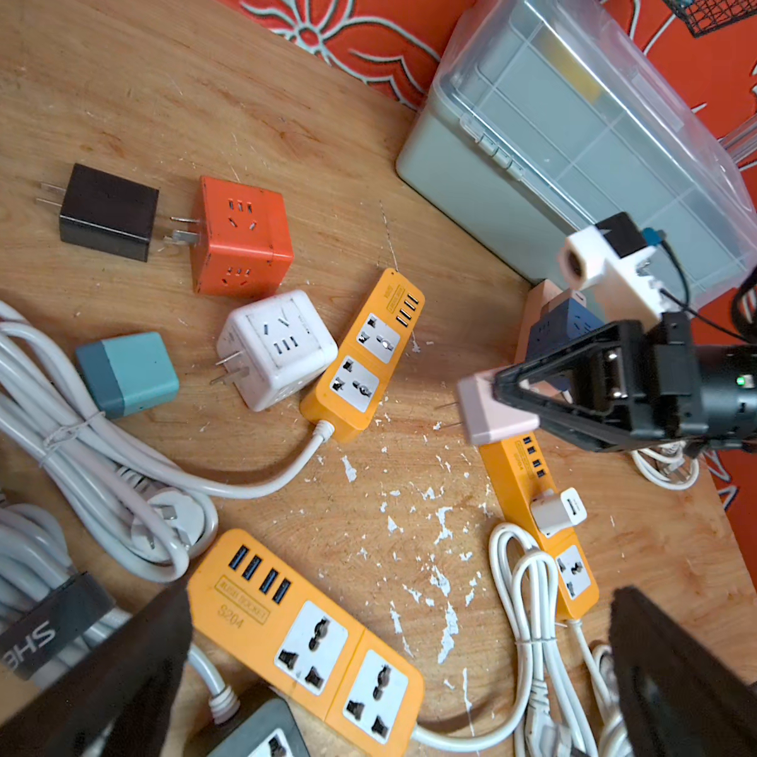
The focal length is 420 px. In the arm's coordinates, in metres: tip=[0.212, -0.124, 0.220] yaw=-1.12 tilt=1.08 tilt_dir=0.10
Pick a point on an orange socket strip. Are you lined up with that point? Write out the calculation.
Orange socket strip: at (259, 610)
Where the gripper would land if it went straight down: (216, 613)
Offset right in the image ≈ 0.023 m
Offset up in the image ≈ 0.001 m
Image right, in the arm's axes = (cos(yaw), sin(yaw)) = (cos(-1.12), sin(-1.12)) = (0.436, -0.900)
Image up, in the arm's axes = (-sin(yaw), cos(yaw)) = (0.900, 0.436)
Move = offset right * image right + offset up * image up = 0.023 * (0.436, -0.900) + 0.001 * (0.900, 0.436) = (0.011, -0.020) m
Goal = tip + move = (0.212, -0.124) + (0.011, -0.020) = (0.223, -0.144) m
Length of the move = sqrt(0.011^2 + (-0.020)^2) = 0.023 m
Lined up (within 0.02 m)? 0.023 >= 0.02, so no
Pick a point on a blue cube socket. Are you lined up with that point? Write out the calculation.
Blue cube socket: at (129, 371)
Where the gripper would land if it went straight down: (216, 613)
Offset right in the image ≈ -0.072 m
Offset up in the image ≈ 0.118 m
Image right, in the arm's axes = (cos(yaw), sin(yaw)) = (cos(-1.12), sin(-1.12)) = (0.436, -0.900)
Image up, in the arm's axes = (-sin(yaw), cos(yaw)) = (0.900, 0.436)
Move = offset right * image right + offset up * image up = -0.072 * (0.436, -0.900) + 0.118 * (0.900, 0.436) = (0.075, 0.116) m
Goal = tip + move = (0.212, -0.124) + (0.075, 0.116) = (0.287, -0.008) m
Length of the move = sqrt(0.075^2 + 0.116^2) = 0.138 m
Lined up (within 0.02 m)? 0.138 >= 0.02, so no
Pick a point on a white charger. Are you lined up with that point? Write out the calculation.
White charger: at (276, 348)
Where the gripper would land if it went straight down: (216, 613)
Offset right in the image ≈ 0.004 m
Offset up in the image ≈ 0.141 m
Image right, in the arm's axes = (cos(yaw), sin(yaw)) = (cos(-1.12), sin(-1.12)) = (0.436, -0.900)
Image up, in the arm's axes = (-sin(yaw), cos(yaw)) = (0.900, 0.436)
Move = offset right * image right + offset up * image up = 0.004 * (0.436, -0.900) + 0.141 * (0.900, 0.436) = (0.129, 0.058) m
Goal = tip + move = (0.212, -0.124) + (0.129, 0.058) = (0.341, -0.066) m
Length of the move = sqrt(0.129^2 + 0.058^2) = 0.141 m
Lined up (within 0.02 m)? 0.141 >= 0.02, so no
